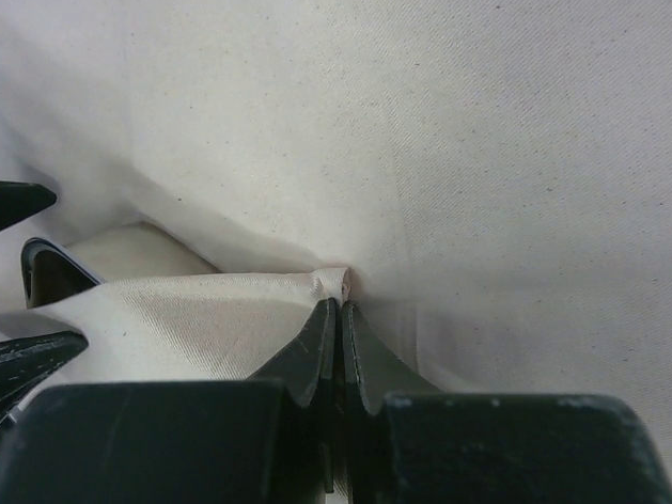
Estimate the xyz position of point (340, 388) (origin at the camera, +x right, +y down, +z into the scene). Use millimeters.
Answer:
(1, 32, 99)

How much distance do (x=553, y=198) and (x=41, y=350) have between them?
19.0cm

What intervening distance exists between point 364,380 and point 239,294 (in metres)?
0.083

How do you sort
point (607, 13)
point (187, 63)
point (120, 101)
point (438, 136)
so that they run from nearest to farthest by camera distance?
point (607, 13), point (438, 136), point (187, 63), point (120, 101)

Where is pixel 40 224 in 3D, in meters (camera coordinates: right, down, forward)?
(-0.181, -0.017, 0.257)

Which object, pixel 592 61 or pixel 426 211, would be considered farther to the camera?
pixel 426 211

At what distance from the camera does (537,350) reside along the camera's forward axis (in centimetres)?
12.3

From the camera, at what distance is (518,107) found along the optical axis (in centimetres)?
10.0

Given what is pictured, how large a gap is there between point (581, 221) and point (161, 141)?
6.08 inches

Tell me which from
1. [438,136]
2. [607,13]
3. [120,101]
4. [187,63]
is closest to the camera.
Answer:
[607,13]

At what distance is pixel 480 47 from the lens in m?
0.098

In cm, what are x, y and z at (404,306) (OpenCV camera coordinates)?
(2.3, 1.9, 14.2)

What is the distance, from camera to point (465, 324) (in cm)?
13.2

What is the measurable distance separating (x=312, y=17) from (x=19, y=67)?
0.171 m

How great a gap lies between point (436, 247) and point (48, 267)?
160 mm

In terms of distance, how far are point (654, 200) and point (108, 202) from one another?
0.723 ft

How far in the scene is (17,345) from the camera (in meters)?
0.161

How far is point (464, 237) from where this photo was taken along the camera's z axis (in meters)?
0.122

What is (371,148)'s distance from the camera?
126 millimetres

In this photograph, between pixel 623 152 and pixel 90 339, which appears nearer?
pixel 623 152

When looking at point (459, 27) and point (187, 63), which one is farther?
point (187, 63)

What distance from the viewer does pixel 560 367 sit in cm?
12.1

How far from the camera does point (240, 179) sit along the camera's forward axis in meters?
0.158
